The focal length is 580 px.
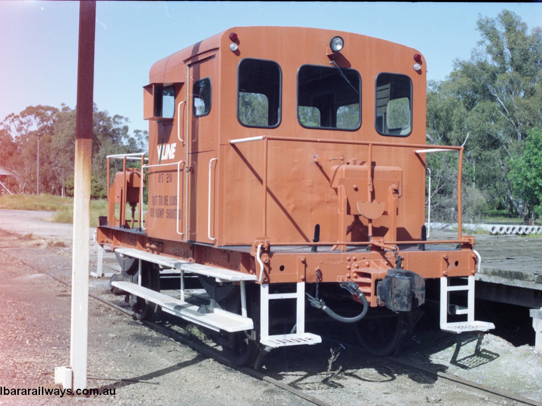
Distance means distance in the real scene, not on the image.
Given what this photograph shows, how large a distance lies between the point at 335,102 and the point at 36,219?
32.3 meters

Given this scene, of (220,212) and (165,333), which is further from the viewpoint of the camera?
(165,333)

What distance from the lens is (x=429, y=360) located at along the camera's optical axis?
6773 mm

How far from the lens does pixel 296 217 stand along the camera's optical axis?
6.18m

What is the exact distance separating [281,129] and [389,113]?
1.43 m

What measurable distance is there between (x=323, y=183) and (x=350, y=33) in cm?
173

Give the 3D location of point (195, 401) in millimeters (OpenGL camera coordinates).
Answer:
(-672, -1772, -5180)

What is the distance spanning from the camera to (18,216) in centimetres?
3781

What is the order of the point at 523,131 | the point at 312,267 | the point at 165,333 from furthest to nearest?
the point at 523,131 → the point at 165,333 → the point at 312,267

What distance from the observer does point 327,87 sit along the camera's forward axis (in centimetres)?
647

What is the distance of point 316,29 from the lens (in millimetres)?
6323

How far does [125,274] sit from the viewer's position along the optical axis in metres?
8.93

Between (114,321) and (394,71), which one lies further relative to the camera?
(114,321)

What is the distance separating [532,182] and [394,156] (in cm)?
2515

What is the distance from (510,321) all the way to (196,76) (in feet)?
19.8

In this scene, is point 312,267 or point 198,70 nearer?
point 312,267

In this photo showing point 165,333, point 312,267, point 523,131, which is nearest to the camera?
point 312,267

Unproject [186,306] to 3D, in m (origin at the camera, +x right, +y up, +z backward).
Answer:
(-0.94, -1.15, -6.46)

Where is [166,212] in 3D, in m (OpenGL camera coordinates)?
(-1.31, -0.12, -7.32)

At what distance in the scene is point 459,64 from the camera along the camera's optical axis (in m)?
39.4

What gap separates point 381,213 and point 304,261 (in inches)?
38.5

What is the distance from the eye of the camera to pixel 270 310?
624 centimetres

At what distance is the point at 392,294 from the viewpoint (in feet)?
16.7
